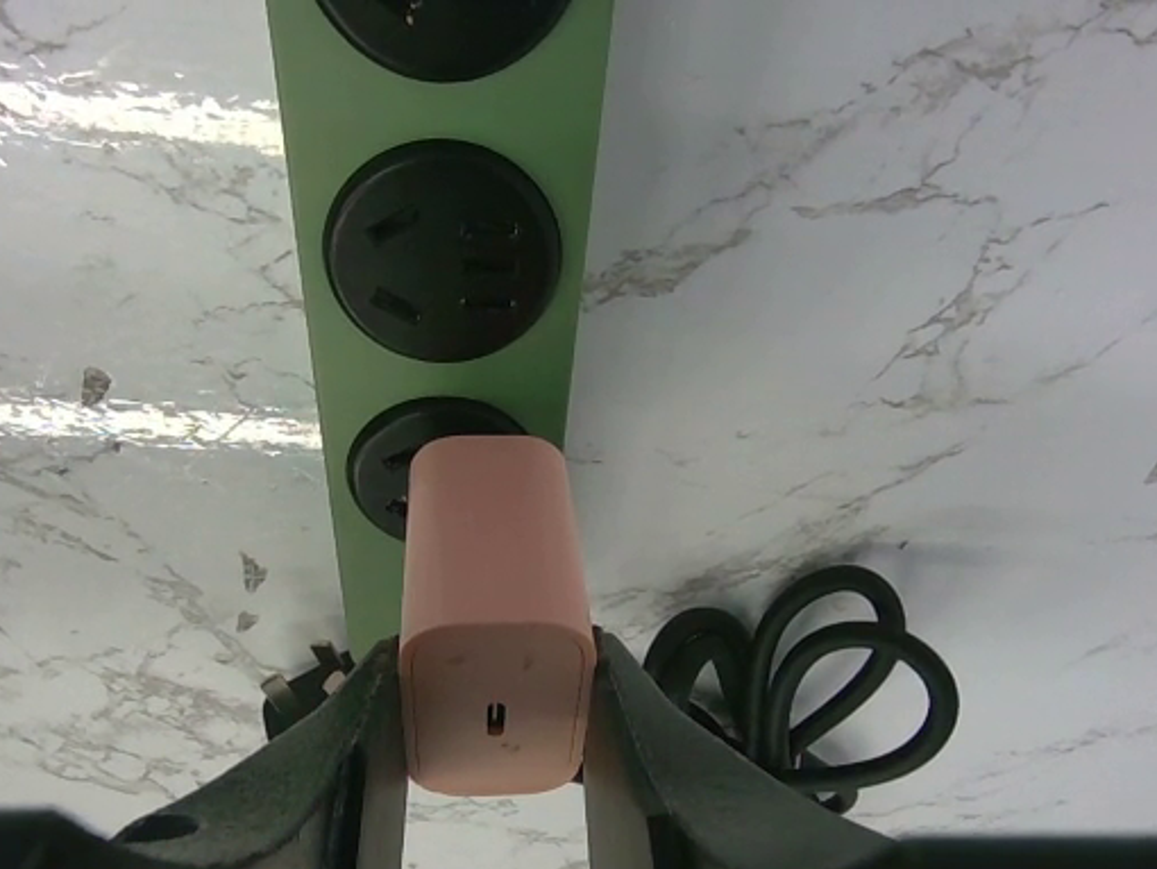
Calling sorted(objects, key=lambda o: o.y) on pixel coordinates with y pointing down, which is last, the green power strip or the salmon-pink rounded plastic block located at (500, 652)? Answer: the salmon-pink rounded plastic block
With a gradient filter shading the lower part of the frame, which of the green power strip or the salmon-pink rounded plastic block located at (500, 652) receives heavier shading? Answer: the salmon-pink rounded plastic block
